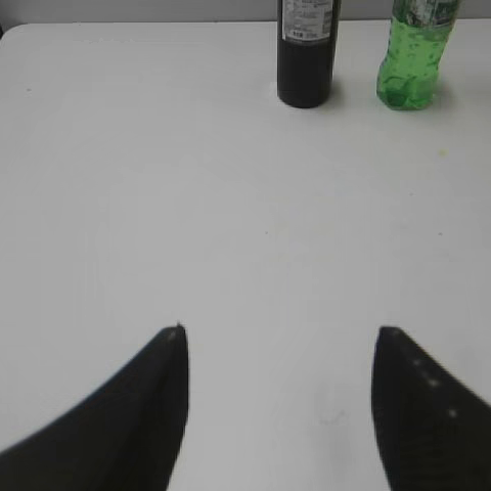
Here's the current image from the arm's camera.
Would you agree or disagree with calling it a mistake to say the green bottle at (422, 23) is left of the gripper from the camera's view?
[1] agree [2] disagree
1
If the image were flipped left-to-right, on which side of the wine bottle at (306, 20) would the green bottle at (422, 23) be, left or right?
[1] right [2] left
2
